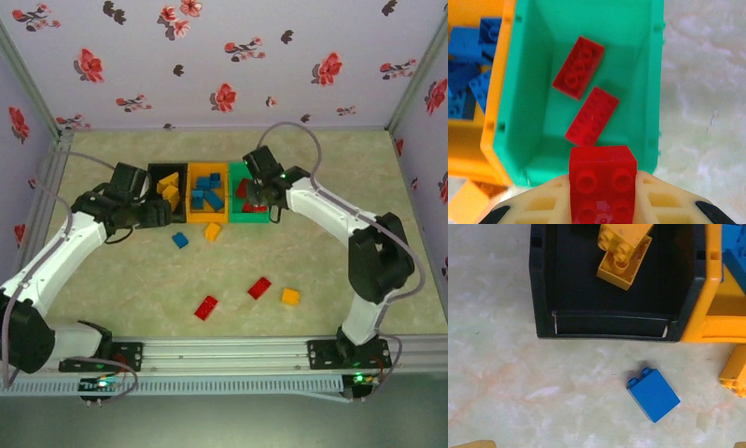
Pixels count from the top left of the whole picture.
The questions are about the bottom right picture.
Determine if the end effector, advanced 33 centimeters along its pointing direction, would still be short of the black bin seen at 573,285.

No

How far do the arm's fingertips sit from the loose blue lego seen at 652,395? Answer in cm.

15.2

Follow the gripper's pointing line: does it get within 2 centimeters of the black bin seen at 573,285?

No

